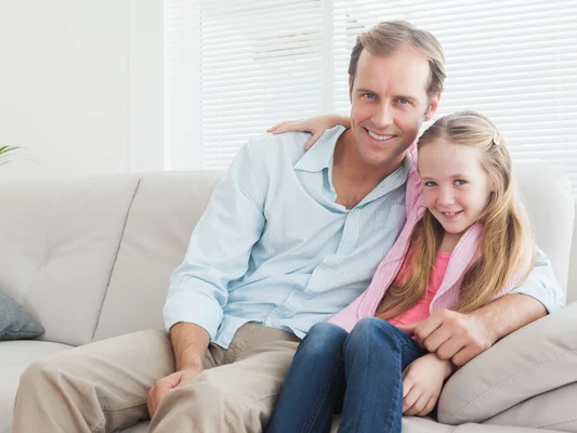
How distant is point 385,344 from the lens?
4.08 ft

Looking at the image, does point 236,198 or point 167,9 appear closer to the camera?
point 236,198

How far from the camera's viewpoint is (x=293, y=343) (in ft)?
4.90

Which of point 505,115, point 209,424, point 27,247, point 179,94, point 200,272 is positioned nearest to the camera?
point 209,424

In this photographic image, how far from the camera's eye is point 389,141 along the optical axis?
1.63 meters

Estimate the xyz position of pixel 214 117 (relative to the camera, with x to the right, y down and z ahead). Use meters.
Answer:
(-0.35, -0.47, 3.38)

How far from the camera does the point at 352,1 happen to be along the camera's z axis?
3098 millimetres

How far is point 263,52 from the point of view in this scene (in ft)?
10.8

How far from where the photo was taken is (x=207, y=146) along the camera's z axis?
338 centimetres

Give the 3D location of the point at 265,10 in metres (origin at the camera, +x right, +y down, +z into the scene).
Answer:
(-0.11, -0.95, 3.29)

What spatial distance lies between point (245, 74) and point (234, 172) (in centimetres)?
171

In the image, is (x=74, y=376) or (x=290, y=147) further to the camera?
(x=290, y=147)

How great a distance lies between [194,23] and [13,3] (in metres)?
0.90

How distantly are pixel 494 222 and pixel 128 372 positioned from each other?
2.66 ft

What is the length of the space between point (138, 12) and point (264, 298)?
2215 mm

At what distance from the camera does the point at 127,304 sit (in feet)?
6.58

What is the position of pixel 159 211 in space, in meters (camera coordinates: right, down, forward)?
(-0.38, -0.01, 2.09)

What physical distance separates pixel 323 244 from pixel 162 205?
0.64 meters

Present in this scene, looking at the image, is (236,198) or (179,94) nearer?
(236,198)

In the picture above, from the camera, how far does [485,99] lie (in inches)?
112

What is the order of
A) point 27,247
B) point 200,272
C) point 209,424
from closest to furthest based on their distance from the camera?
point 209,424 < point 200,272 < point 27,247

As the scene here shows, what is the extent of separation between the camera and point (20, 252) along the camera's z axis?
2.25 meters

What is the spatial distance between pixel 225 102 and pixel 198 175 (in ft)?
4.30
